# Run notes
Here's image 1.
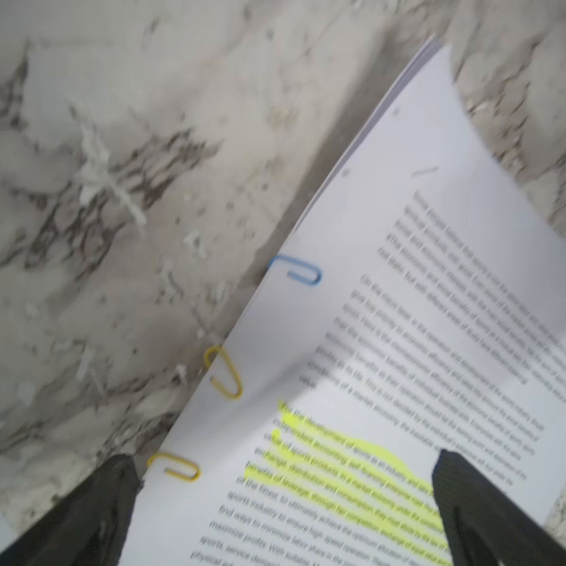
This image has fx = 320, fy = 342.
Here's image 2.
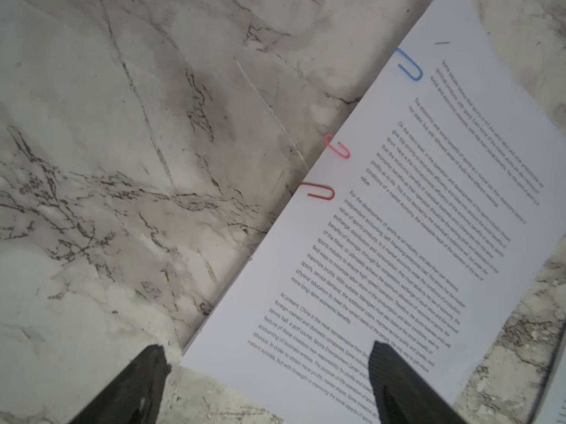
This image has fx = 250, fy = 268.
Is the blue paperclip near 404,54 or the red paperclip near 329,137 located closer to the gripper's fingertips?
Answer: red paperclip
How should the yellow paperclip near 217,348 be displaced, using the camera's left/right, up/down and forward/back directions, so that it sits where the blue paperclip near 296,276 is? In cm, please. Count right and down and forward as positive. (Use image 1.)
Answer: [2.9, -2.5, 0.5]
